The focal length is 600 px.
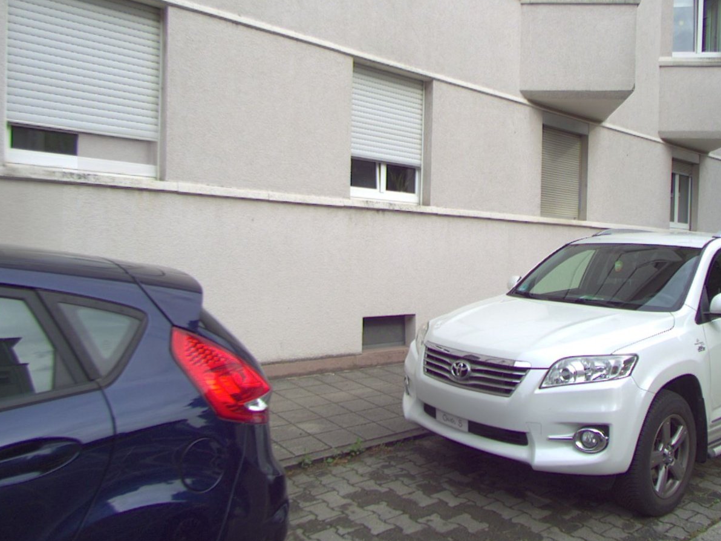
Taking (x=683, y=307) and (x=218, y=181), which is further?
(x=218, y=181)

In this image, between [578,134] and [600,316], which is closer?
[600,316]

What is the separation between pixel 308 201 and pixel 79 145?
2150 millimetres

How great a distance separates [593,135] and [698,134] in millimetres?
3110

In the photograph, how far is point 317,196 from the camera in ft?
21.1

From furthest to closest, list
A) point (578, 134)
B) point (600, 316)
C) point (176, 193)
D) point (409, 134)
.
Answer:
point (578, 134), point (409, 134), point (176, 193), point (600, 316)

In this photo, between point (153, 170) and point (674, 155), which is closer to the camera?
point (153, 170)

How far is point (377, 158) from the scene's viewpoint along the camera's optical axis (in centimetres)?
707

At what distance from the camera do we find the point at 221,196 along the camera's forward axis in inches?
230

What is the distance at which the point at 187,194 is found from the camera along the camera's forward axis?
18.6ft

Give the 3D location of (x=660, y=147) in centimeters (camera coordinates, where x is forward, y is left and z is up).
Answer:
(1063, -551, 217)

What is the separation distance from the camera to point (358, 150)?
690cm

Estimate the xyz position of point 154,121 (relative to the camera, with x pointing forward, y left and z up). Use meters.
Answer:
(5.59, 1.85, 1.30)

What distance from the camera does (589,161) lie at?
9.34 metres

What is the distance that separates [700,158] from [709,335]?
9.56 metres

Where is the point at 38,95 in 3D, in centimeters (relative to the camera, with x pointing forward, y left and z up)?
(505, 259, 137)

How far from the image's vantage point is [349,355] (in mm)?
6684

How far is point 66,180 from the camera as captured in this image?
5.02 meters

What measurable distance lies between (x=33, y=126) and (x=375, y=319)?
12.8 ft

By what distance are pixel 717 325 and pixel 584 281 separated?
5.83ft

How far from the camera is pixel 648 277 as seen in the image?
5.75 meters

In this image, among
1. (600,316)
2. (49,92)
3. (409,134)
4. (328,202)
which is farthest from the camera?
(409,134)

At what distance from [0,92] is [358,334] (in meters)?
3.93
